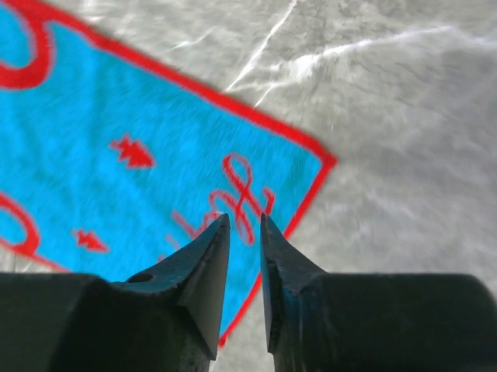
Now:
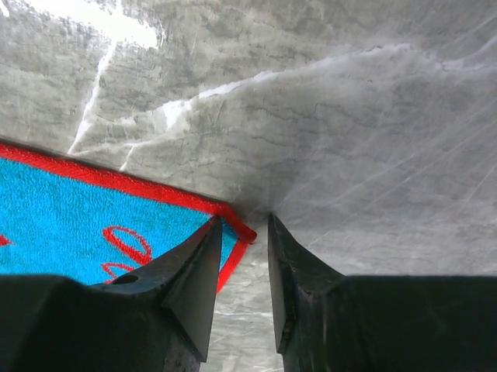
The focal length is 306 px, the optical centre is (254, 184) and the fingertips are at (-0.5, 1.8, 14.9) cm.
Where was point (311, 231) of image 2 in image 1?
[376, 172]
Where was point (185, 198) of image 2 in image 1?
[292, 131]
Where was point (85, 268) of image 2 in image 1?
[196, 196]
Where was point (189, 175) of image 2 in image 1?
[300, 112]
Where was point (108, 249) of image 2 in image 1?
[221, 177]
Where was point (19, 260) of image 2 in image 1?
[152, 182]
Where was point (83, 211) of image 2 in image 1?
[217, 139]
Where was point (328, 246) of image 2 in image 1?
[387, 189]
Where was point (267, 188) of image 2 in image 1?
[351, 127]
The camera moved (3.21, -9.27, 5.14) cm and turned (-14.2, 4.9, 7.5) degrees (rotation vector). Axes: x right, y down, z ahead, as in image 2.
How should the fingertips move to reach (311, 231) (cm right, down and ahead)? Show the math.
In image 1: (376, 172)
Lens distortion: small
Corrected for the turn = (376, 172) rotated by (14.2, -4.9, -7.5) degrees = (344, 81)
Shift in y = 81 − 231 = -150 px
Pixels from centre = 81 − 184 = -103 px
Depth = (focal length × move down − pixels from centre × move ahead) ÷ shift = (306 × (-9.27) − (-103) × 5.14) ÷ (-150) = (-2836.62 − (-529.42)) ÷ (-150) = -2307.2 ÷ (-150) = 15.4 cm
Right of the camera = (x − centre x) × depth ÷ focal length = (311 − 254) × 15.4 ÷ 306 = 2.9 cm
Down from the camera = (y − centre y) × depth ÷ focal length = (231 − 184) × 15.4 ÷ 306 = 2.4 cm
Offset = (right, down, depth) − fingertips = (2.9, 2.4, 15.4) − (-0.5, 1.8, 14.9) = (3.4, 0.6, 0.5) cm
Between the fingers? maybe
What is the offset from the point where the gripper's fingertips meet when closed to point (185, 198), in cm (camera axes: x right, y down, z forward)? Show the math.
In image 1: (292, 131)
Lens distortion: small
Corrected for the turn = (292, 131) rotated by (14.2, -4.9, -7.5) degrees = (255, 45)
Shift in y = 45 − 198 = -153 px
Pixels from centre = 45 − 184 = -139 px
Depth = (focal length × move down − pixels from centre × move ahead) ÷ shift = (306 × (-9.27) − (-139) × 5.14) ÷ (-153) = (-2836.62 − (-714.46)) ÷ (-153) = -2122.16 ÷ (-153) = 13.9 cm
Right of the camera = (x − centre x) × depth ÷ focal length = (185 − 254) × 13.9 ÷ 306 = -3.1 cm
Down from the camera = (y − centre y) × depth ÷ focal length = (198 − 184) × 13.9 ÷ 306 = 0.6 cm
Offset = (right, down, depth) − fingertips = (-3.1, 0.6, 13.9) − (-0.5, 1.8, 14.9) = (-2.6, -1.2, -1.0) cm
Between the fingers? maybe
